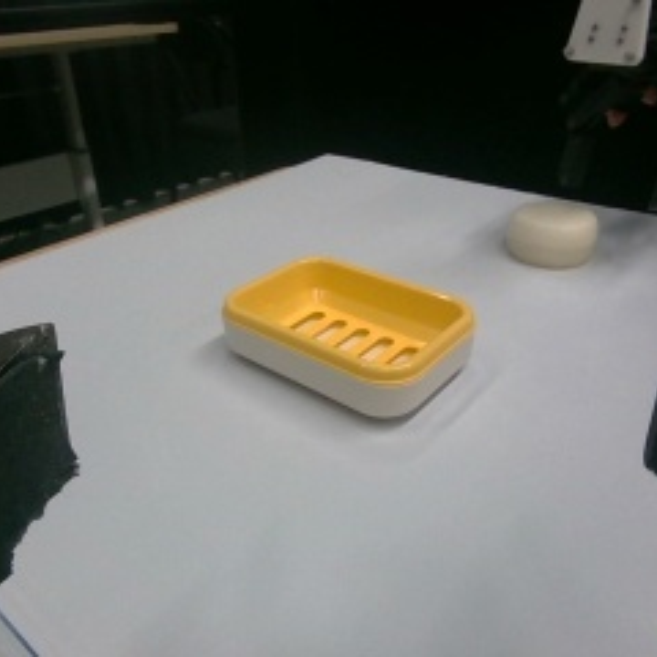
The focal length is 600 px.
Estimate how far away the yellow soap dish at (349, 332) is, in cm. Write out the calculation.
Physical size: about 13.7 cm
Edge pixels: (225, 298), (455, 370)
Apparent size = sqrt((455 - 225)^2 + (370 - 298)^2) = 241 px
Distance = focal length * physical size / apparent size = 600 * 13.7 / 241 = 34.1 cm
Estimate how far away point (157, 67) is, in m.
2.353
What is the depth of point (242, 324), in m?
0.336
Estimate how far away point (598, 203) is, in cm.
63.8
